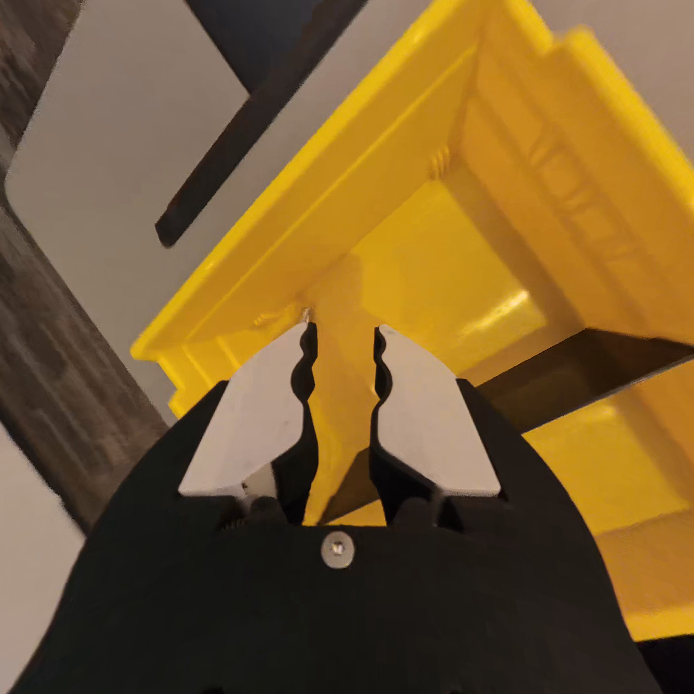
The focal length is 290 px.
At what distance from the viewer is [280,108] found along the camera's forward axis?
8.04 inches

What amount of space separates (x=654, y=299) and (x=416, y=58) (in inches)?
4.84

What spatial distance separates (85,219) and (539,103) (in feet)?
1.207

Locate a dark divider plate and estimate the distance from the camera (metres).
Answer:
[563,375], 0.146 metres

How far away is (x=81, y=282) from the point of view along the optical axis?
0.300 m

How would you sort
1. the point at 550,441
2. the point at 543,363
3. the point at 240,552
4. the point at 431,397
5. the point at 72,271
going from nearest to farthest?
the point at 240,552 < the point at 431,397 < the point at 543,363 < the point at 550,441 < the point at 72,271

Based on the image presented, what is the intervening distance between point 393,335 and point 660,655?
0.297 meters

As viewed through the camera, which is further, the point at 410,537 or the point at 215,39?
the point at 215,39

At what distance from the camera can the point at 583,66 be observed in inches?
3.16

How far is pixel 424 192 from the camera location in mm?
187

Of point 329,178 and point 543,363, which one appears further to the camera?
point 543,363

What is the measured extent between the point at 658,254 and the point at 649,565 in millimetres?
190

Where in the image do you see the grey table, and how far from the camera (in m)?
(112,131), 0.250 m

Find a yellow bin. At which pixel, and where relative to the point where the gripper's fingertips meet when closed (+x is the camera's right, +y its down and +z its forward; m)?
(413, 188), offset (0.042, -0.090, 0.037)

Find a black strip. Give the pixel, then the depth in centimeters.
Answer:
(225,157), 22.5 centimeters

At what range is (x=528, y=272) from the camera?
0.179 meters

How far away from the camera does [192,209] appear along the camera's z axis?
0.798 feet

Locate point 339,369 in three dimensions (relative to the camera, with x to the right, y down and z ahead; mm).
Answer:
(-6, 18, 232)

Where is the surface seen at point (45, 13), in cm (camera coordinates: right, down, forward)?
(-112.5, -124.3, 108.6)

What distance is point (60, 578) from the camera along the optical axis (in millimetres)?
1621

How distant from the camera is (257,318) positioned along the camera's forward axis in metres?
0.214
